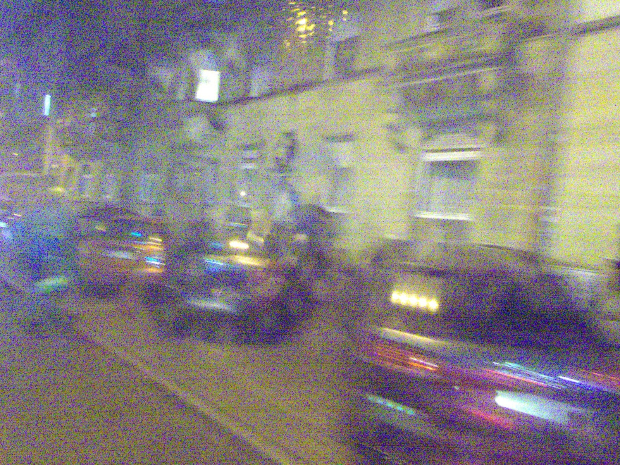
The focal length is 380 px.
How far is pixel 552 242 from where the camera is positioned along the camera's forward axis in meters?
7.30

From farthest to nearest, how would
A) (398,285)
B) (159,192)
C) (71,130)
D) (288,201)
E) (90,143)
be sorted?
(71,130), (90,143), (159,192), (288,201), (398,285)

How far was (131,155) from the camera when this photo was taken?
19844mm

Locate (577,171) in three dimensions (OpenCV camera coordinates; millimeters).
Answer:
(5011, -1109, 7042)

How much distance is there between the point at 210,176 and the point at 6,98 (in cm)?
4090

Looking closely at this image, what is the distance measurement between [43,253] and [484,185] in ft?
25.6

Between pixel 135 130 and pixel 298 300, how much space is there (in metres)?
16.2

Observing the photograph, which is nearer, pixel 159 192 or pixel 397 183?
pixel 397 183

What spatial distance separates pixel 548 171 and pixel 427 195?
119 inches

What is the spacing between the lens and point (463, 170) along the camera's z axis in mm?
9306

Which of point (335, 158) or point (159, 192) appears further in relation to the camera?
point (159, 192)

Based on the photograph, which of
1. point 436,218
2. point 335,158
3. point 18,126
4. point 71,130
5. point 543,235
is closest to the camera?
point 543,235

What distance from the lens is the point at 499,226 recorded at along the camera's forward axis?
7.88 m

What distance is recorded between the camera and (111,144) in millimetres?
19694

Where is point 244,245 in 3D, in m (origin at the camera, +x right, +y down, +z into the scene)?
(-0.84, 0.16, 4.92)

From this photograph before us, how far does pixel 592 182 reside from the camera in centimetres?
689

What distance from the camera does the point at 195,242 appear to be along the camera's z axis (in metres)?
5.27

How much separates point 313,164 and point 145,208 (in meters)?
10.7

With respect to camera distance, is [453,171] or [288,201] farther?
[288,201]

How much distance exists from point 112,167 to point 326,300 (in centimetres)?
1821

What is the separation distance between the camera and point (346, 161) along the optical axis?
11.0m

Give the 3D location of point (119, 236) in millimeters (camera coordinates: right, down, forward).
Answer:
(-3199, 67, 6540)

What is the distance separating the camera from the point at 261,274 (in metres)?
4.66
